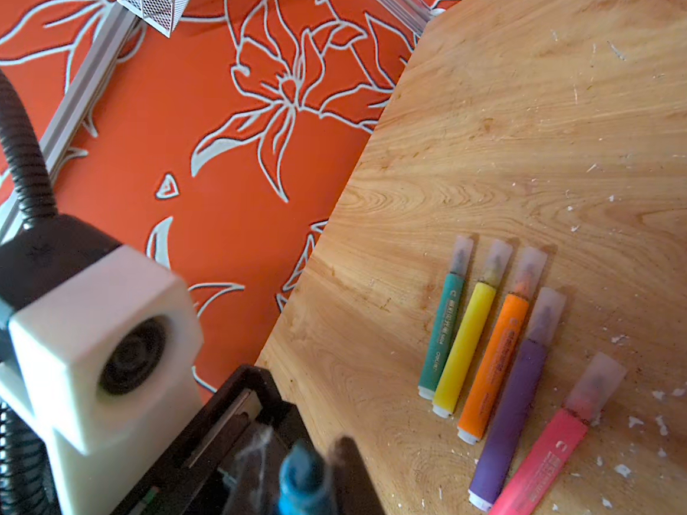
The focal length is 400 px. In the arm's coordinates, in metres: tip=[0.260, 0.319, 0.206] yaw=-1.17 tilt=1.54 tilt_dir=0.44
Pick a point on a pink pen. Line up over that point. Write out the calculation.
Pink pen: pixel (529, 494)
Where the gripper would land: (298, 459)
Gap right in the image ≈ -0.040 m (measured parallel to the ground, though from here the point appears right of the landing spot)
Gap up in the image ≈ 0.064 m (measured parallel to the ground, though from here the point appears below the landing spot)
Image right, in the arm's axes = (cos(yaw), sin(yaw)) = (cos(-1.17), sin(-1.17)) = (0.390, -0.921)
Image up, in the arm's axes = (-sin(yaw), cos(yaw)) = (0.921, 0.390)
Move = gap right * image right + gap up * image up = -0.040 * (0.390, -0.921) + 0.064 * (0.921, 0.390) = (0.043, 0.062) m
Goal = tip + move = (0.260, 0.319) + (0.043, 0.062) = (0.303, 0.381) m
Length of the move = sqrt(0.043^2 + 0.062^2) = 0.075 m
Lined up to begin with (within 0.02 m)? 0.075 >= 0.02, so no
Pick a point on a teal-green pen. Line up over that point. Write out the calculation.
Teal-green pen: pixel (442, 331)
Where the gripper would land: (298, 459)
Gap right in the image ≈ -0.046 m (measured parallel to the ground, though from here the point appears right of the landing spot)
Gap up in the image ≈ 0.186 m
Image right, in the arm's axes = (cos(yaw), sin(yaw)) = (cos(-1.17), sin(-1.17)) = (0.390, -0.921)
Image up, in the arm's axes = (-sin(yaw), cos(yaw)) = (0.921, 0.390)
Move = gap right * image right + gap up * image up = -0.046 * (0.390, -0.921) + 0.186 * (0.921, 0.390) = (0.153, 0.115) m
Goal = tip + move = (0.260, 0.319) + (0.153, 0.115) = (0.413, 0.434) m
Length of the move = sqrt(0.153^2 + 0.115^2) = 0.191 m
Lined up to begin with (within 0.02 m)? 0.191 >= 0.02, so no
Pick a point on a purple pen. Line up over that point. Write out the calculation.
Purple pen: pixel (513, 411)
Where the gripper would land: (298, 459)
Gap right in the image ≈ -0.026 m (measured parallel to the ground, though from here the point appears right of the landing spot)
Gap up in the image ≈ 0.103 m
Image right, in the arm's axes = (cos(yaw), sin(yaw)) = (cos(-1.17), sin(-1.17)) = (0.390, -0.921)
Image up, in the arm's axes = (-sin(yaw), cos(yaw)) = (0.921, 0.390)
Move = gap right * image right + gap up * image up = -0.026 * (0.390, -0.921) + 0.103 * (0.921, 0.390) = (0.085, 0.064) m
Goal = tip + move = (0.260, 0.319) + (0.085, 0.064) = (0.345, 0.383) m
Length of the move = sqrt(0.085^2 + 0.064^2) = 0.106 m
Lined up to begin with (within 0.02 m)? 0.106 >= 0.02, so no
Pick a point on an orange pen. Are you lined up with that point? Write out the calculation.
Orange pen: pixel (495, 363)
Where the gripper would land: (298, 459)
Gap right in the image ≈ -0.020 m (measured parallel to the ground, though from here the point appears right of the landing spot)
Gap up in the image ≈ 0.135 m
Image right, in the arm's axes = (cos(yaw), sin(yaw)) = (cos(-1.17), sin(-1.17)) = (0.390, -0.921)
Image up, in the arm's axes = (-sin(yaw), cos(yaw)) = (0.921, 0.390)
Move = gap right * image right + gap up * image up = -0.020 * (0.390, -0.921) + 0.135 * (0.921, 0.390) = (0.117, 0.071) m
Goal = tip + move = (0.260, 0.319) + (0.117, 0.071) = (0.377, 0.390) m
Length of the move = sqrt(0.117^2 + 0.071^2) = 0.137 m
Lined up (within 0.02 m)? 0.137 >= 0.02, so no
